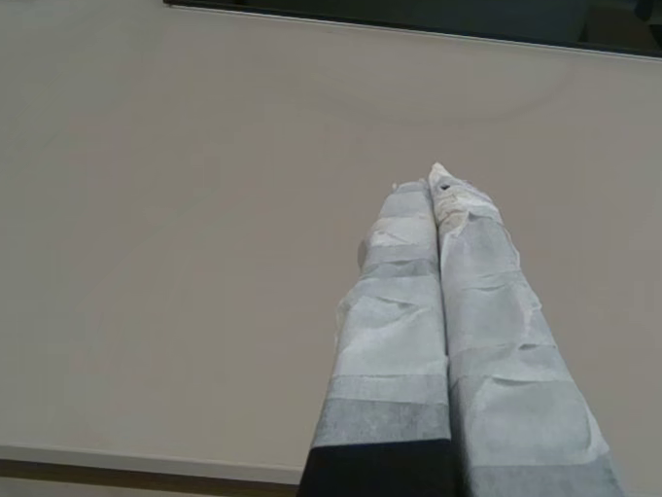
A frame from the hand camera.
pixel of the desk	(51, 216)
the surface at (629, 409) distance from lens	22 cm
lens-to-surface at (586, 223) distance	27 cm
